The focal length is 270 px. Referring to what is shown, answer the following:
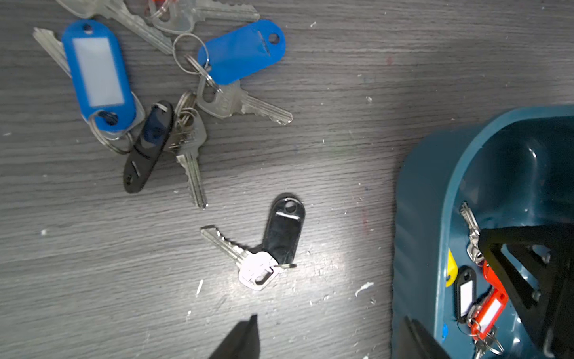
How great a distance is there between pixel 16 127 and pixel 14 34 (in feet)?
0.128

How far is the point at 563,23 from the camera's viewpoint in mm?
184

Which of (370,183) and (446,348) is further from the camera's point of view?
(446,348)

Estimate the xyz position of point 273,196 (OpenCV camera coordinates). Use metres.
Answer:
(-0.007, 0.010, 0.170)

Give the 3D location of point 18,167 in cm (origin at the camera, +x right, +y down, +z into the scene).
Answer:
(-12.8, -0.5, 14.8)

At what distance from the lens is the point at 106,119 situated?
14.6 centimetres

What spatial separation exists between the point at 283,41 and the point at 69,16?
10.0cm

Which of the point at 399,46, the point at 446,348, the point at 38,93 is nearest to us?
the point at 38,93

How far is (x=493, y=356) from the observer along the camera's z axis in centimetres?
22.2

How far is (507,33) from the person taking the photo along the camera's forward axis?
17.8 centimetres

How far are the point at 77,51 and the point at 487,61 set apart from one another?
0.814ft

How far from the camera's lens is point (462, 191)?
0.188 meters

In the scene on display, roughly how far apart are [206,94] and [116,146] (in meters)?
0.052

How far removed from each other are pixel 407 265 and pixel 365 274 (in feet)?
0.124

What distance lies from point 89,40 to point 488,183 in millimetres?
265

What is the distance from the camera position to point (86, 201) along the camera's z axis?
6.08 inches

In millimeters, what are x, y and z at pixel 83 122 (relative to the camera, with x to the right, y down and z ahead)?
(-100, -26, 149)

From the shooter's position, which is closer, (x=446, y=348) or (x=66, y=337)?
(x=66, y=337)

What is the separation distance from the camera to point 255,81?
0.518ft

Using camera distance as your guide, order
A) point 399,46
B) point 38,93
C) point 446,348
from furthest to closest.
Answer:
point 446,348 > point 399,46 > point 38,93

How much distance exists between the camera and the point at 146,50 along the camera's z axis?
0.486 ft

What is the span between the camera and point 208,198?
0.164 metres

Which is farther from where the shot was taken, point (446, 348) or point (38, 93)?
point (446, 348)
